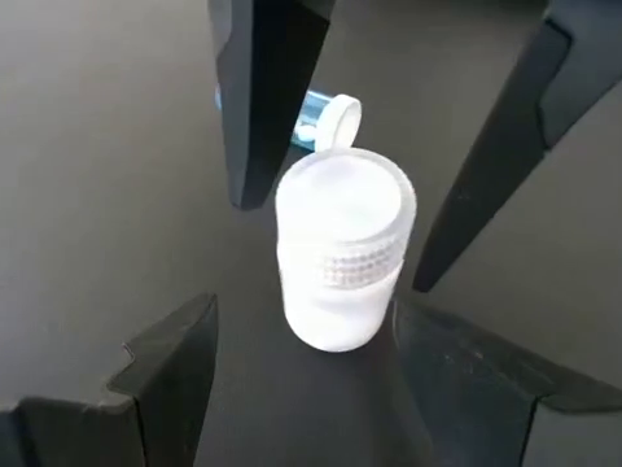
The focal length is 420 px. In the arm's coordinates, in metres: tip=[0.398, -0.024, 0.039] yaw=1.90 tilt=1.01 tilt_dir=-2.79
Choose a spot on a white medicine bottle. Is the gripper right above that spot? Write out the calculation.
White medicine bottle: at (344, 247)
Where the gripper would land: (307, 310)
Offset right in the picture ~ 0.006 m
Offset up in the picture ~ -0.001 m
Picture right, in the arm's axes = (cos(yaw), sin(yaw)) = (cos(1.90), sin(1.90)) = (-0.323, 0.946)
Picture up, in the arm's axes = (-sin(yaw), cos(yaw)) = (-0.946, -0.323)
Move = offset right * picture right + offset up * picture up = 0.006 * (-0.323, 0.946) + (-0.001) * (-0.946, -0.323) = (-0.001, 0.006) m
New position = tip + move = (0.398, -0.024) + (-0.001, 0.006) = (0.397, -0.018) m
Distance to move = sqrt((-0.001)**2 + 0.006**2) = 0.006 m
Lined up (within 0.02 m)? 0.006 < 0.02, so yes
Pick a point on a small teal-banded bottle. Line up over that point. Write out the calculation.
Small teal-banded bottle: at (324, 119)
Where the gripper would land: (307, 310)
Offset right in the picture ~ 0.011 m
Offset up in the picture ~ 0.086 m
Picture right, in the arm's axes = (cos(yaw), sin(yaw)) = (cos(1.90), sin(1.90)) = (-0.323, 0.946)
Picture up, in the arm's axes = (-sin(yaw), cos(yaw)) = (-0.946, -0.323)
Move = offset right * picture right + offset up * picture up = 0.011 * (-0.323, 0.946) + 0.086 * (-0.946, -0.323) = (-0.085, -0.017) m
New position = tip + move = (0.398, -0.024) + (-0.085, -0.017) = (0.313, -0.041) m
Distance to move = sqrt((-0.085)**2 + (-0.017)**2) = 0.087 m
Lined up before moving (within 0.02 m)? 0.087 >= 0.02, so no
